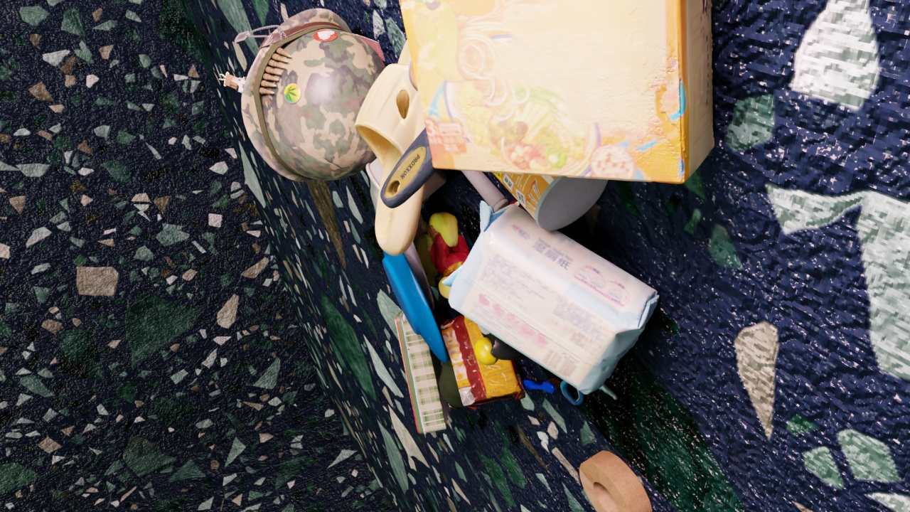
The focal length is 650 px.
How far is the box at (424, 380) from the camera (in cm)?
110.4
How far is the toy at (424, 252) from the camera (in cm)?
97.4
